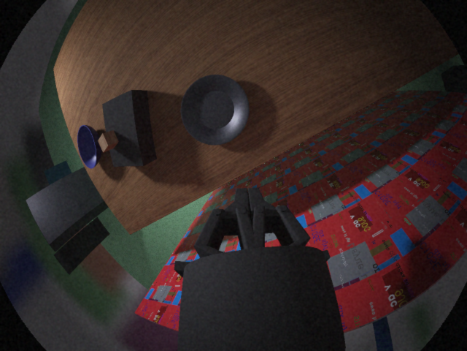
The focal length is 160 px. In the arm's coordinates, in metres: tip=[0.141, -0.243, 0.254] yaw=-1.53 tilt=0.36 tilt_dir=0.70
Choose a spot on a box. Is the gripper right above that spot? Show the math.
Box: pixel (130, 129)
Spot straight below the gripper: (261, 141)
Offset right in the picture ≈ -0.299 m
Offset up in the picture ≈ 0.053 m
Picture right, in the arm's axes = (cos(yaw), sin(yaw)) = (cos(-1.53), sin(-1.53)) = (0.041, -0.999)
Picture up, in the arm's axes = (-sin(yaw), cos(yaw)) = (0.999, 0.041)
Move = offset right × picture right + offset up × picture up = -0.299 × (0.041, -0.999) + 0.053 × (0.999, 0.041) = (0.041, 0.301) m
Goal = tip + move = (0.141, -0.243) + (0.041, 0.301) = (0.182, 0.058) m
Length of the move = √(0.041² + 0.301²) = 0.304 m
Lined up (within 0.02 m)? 0.304 ≥ 0.02, so no
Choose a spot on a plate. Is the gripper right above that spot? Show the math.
Plate: pixel (214, 110)
Spot straight below the gripper: (261, 141)
Offset right in the picture ≈ -0.096 m
Offset up in the picture ≈ 0.070 m
Picture right, in the arm's axes = (cos(yaw), sin(yaw)) = (cos(-1.53), sin(-1.53)) = (0.041, -0.999)
Picture up, in the arm's axes = (-sin(yaw), cos(yaw)) = (0.999, 0.041)
Move = offset right × picture right + offset up × picture up = -0.096 × (0.041, -0.999) + 0.070 × (0.999, 0.041) = (0.066, 0.099) m
Goal = tip + move = (0.141, -0.243) + (0.066, 0.099) = (0.207, -0.144) m
Length of the move = √(0.066² + 0.099²) = 0.119 m
Lined up (within 0.02 m)? 0.119 ≥ 0.02, so no
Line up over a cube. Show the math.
Cube: pixel (108, 140)
Spot straight below the gripper: (261, 141)
Offset right in the picture ≈ -0.362 m
Offset up in the picture ≈ 0.036 m
Picture right, in the arm's axes = (cos(yaw), sin(yaw)) = (cos(-1.53), sin(-1.53)) = (0.041, -0.999)
Picture up, in the arm's axes = (-sin(yaw), cos(yaw)) = (0.999, 0.041)
Move = offset right × picture right + offset up × picture up = -0.362 × (0.041, -0.999) + 0.036 × (0.999, 0.041) = (0.021, 0.363) m
Goal = tip + move = (0.141, -0.243) + (0.021, 0.363) = (0.162, 0.120) m
Length of the move = √(0.021² + 0.363²) = 0.364 m
Lined up already (within 0.02 m)? 0.364 ≥ 0.02, so no
